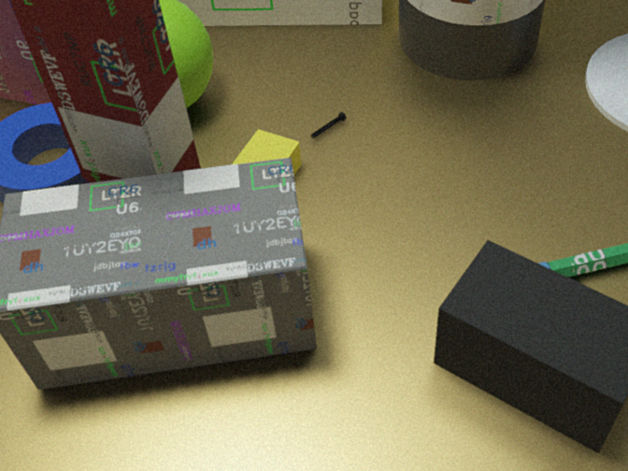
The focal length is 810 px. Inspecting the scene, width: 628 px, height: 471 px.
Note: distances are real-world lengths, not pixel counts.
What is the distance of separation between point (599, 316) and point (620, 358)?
0.066 feet

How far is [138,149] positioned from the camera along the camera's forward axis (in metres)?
0.368

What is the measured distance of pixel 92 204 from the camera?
0.354 meters

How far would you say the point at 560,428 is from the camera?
0.336 m

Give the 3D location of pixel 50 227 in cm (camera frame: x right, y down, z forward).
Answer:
(-11.0, -0.3, 34.7)

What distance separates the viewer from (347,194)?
432 mm

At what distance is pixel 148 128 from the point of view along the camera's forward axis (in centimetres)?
36.0

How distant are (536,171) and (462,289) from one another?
5.06 inches

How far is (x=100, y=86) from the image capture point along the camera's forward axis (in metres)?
0.344

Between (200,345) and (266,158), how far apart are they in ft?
0.381

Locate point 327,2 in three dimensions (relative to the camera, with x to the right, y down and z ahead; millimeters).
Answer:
(9, -147, 513)

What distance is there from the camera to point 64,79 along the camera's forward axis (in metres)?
0.350

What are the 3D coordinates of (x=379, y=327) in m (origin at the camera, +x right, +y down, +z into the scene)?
(0.031, 0.043, 0.378)

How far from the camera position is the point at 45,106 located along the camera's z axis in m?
0.463

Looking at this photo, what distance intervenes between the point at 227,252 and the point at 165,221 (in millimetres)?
33

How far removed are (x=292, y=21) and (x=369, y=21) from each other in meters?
0.049

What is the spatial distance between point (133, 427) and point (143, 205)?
9.6cm

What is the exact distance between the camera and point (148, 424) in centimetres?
35.5
